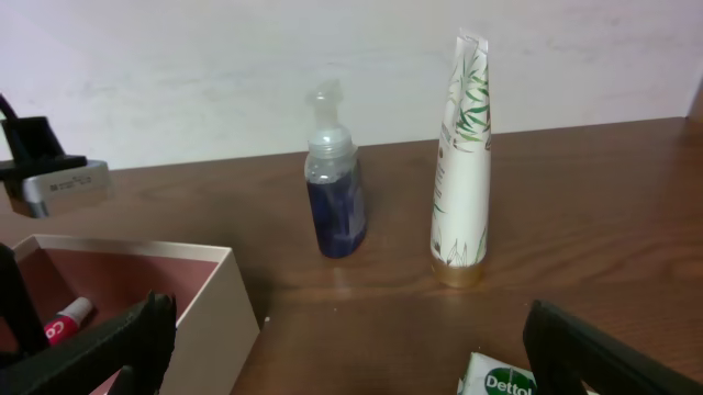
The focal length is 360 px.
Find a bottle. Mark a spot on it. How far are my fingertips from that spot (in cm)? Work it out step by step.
Where the fingertips would meet: pixel (347, 326), depth ≈ 9.5 cm
Bottle: pixel (333, 175), depth ≈ 32.6 cm
Forward = object depth − fingertip depth = 32.6 − 9.5 = 23.1 cm
Right of the fingertips ≈ -1.3 cm
Down from the fingertips ≈ -5.4 cm
Total distance = √(forward² + right² + down²) = √(23.1² + (-1.3)² + (-5.4)²) = 23.8 cm
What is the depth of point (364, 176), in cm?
51.9
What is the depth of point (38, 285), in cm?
29.1
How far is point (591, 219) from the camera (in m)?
0.383
